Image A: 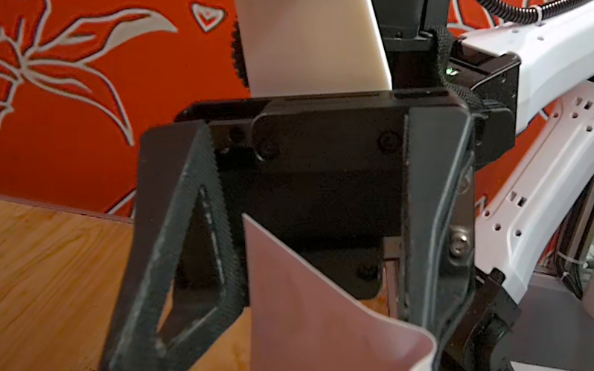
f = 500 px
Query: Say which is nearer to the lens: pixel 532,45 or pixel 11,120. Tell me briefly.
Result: Going with pixel 532,45.
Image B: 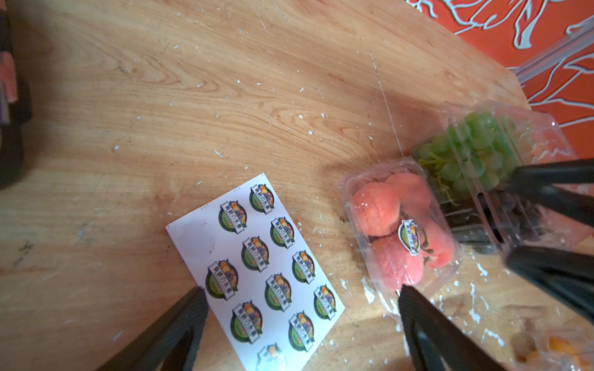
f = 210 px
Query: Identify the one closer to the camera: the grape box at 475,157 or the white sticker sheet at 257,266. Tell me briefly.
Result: Looks like the white sticker sheet.
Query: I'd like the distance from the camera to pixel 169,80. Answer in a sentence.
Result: Pixel 169,80 sits about 6 in away.
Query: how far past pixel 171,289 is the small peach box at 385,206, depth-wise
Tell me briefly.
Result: By about 2 in.
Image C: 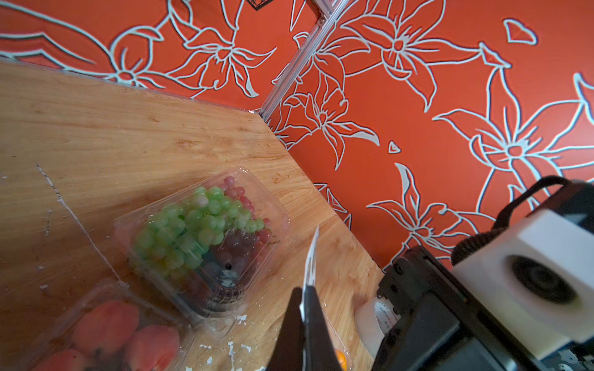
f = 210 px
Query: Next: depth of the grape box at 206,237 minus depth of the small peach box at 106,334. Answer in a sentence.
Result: The grape box at 206,237 sits 3 in further back.
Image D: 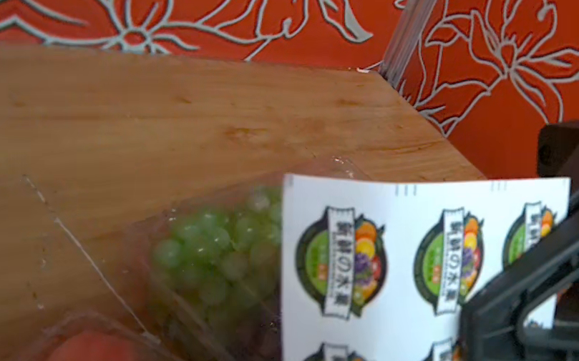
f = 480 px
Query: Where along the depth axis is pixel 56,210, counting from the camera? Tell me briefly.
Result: Maybe 17 in.
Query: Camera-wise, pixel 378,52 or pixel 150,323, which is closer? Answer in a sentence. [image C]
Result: Pixel 150,323 sits closer.
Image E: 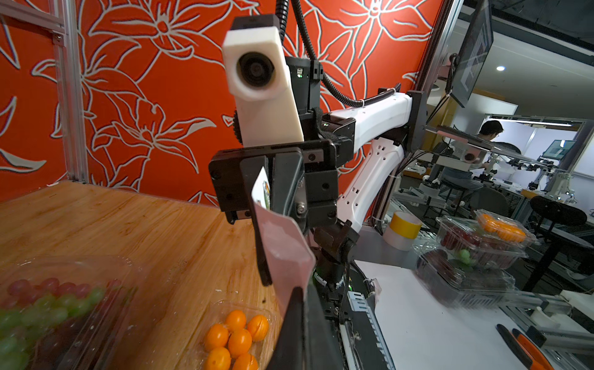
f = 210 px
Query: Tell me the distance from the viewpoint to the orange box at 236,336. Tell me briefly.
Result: Depth: 12 in.
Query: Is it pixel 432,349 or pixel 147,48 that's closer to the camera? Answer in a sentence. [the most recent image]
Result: That's pixel 432,349.
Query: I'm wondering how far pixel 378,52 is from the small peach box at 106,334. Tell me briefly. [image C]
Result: Around 31 in.
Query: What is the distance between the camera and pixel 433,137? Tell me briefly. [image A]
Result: Close to 5 in.
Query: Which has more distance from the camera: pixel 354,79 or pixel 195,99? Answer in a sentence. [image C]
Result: Pixel 354,79 is further away.
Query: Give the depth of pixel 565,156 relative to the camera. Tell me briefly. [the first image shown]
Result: Maybe 15 in.
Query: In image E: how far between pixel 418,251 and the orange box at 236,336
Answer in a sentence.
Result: I get 20 in.
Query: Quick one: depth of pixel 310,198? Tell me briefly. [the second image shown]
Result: Roughly 7 in from the viewpoint.
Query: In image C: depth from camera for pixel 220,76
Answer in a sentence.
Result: Its depth is about 24 in.
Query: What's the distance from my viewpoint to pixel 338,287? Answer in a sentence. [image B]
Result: Its depth is about 6 in.
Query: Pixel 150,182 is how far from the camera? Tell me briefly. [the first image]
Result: 6 in.
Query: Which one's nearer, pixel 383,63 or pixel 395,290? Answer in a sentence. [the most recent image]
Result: It looks like pixel 395,290 is nearer.
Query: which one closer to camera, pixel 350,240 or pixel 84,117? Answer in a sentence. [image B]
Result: Pixel 84,117 is nearer the lens.
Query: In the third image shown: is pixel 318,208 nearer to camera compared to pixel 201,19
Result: No.
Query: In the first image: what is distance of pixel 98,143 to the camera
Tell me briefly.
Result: Depth: 30 in.
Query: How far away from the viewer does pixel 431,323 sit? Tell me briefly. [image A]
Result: Roughly 5 in from the viewpoint.
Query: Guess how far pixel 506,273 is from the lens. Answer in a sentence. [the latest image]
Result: It's roughly 21 in from the lens.
